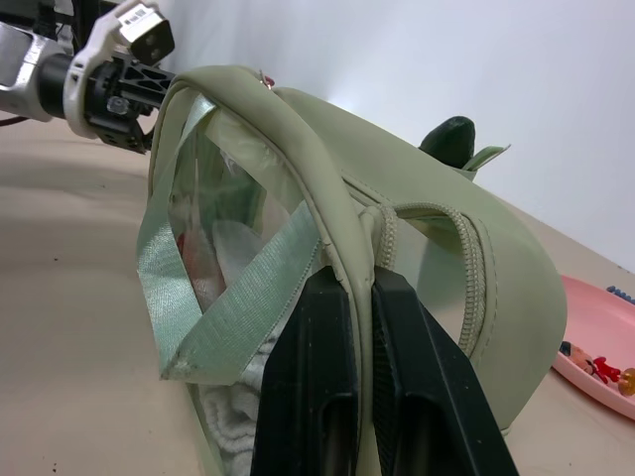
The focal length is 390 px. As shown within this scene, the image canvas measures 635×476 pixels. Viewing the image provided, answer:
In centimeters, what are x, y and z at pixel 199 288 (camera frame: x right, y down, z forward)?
(-5.5, 2.5, 19.2)

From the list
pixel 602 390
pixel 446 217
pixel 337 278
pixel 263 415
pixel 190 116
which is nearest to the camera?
pixel 263 415

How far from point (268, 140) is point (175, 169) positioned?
3.63 inches

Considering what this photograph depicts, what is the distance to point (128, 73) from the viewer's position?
0.297 m

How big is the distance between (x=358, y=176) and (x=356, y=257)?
0.167 ft

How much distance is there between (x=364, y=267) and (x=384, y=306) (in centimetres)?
1.3

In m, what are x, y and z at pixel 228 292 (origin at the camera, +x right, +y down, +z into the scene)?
(-0.024, 0.016, 0.113)

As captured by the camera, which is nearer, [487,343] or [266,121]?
[487,343]

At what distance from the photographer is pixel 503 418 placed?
11.0 centimetres

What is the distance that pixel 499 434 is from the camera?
0.056 meters

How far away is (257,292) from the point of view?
0.110 metres

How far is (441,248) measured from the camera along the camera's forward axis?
0.366 feet

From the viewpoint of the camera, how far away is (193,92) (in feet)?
0.626

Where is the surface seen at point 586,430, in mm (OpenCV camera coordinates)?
(187, 132, 263)

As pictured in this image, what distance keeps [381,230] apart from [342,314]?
1.48 inches

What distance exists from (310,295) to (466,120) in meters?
0.403

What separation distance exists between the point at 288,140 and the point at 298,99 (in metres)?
0.045

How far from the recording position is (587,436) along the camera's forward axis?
25.9 centimetres

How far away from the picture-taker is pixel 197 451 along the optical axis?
0.609ft

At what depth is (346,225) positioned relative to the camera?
9.0 cm

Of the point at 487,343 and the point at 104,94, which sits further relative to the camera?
the point at 104,94

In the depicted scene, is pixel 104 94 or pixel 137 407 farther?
pixel 104 94

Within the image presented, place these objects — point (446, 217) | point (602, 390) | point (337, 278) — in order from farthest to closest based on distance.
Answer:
point (602, 390) > point (446, 217) > point (337, 278)
